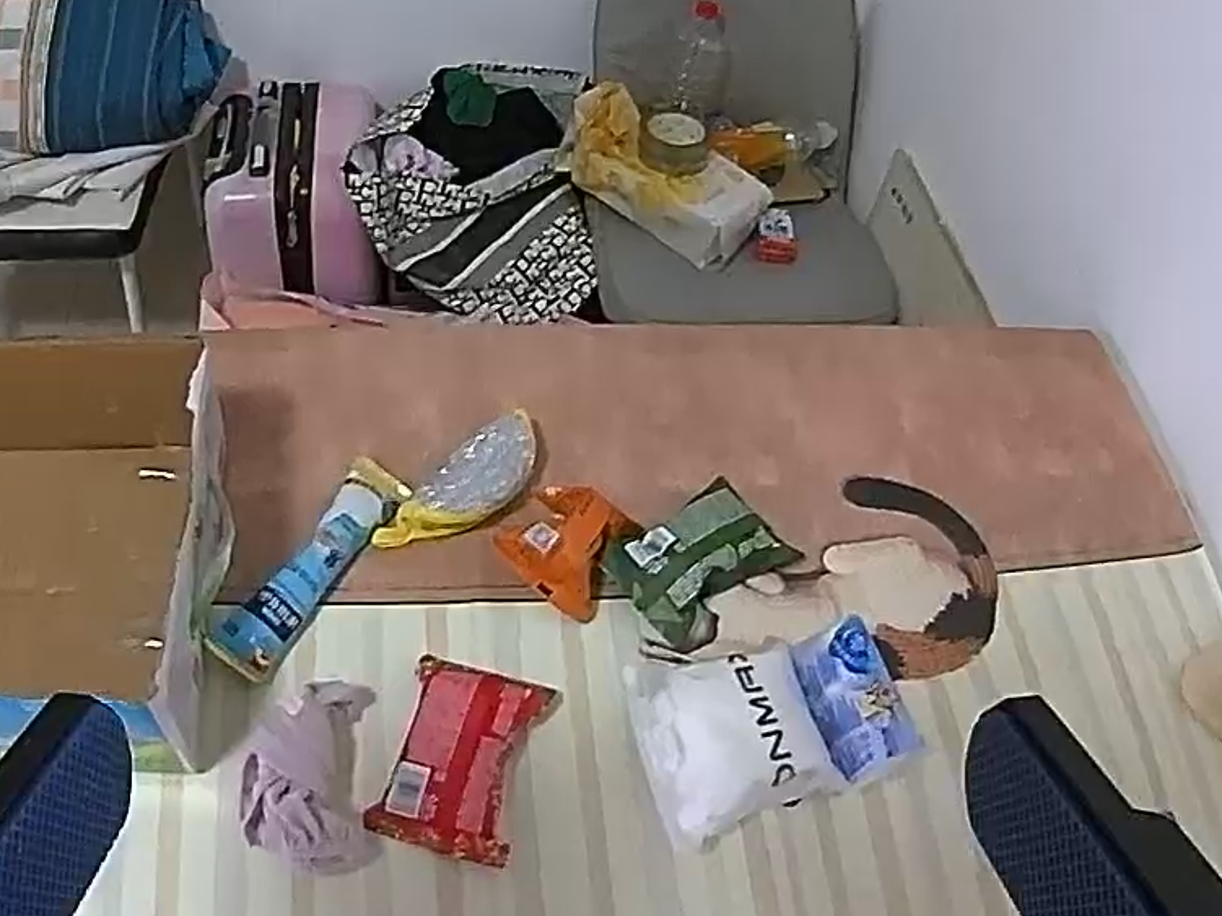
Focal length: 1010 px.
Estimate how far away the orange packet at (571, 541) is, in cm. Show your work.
Physical size ~ 7.5 cm
Opposite edges: (532, 588), (609, 498)
Size in pixels = sqrt((609 - 532)**2 + (588 - 498)**2) = 118 px
Depth = focal length * physical size / size in pixels = 1010 * 7.5 / 118 = 64.2 cm
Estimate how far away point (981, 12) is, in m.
1.056
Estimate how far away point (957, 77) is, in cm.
113.5
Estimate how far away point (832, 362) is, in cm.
80.0
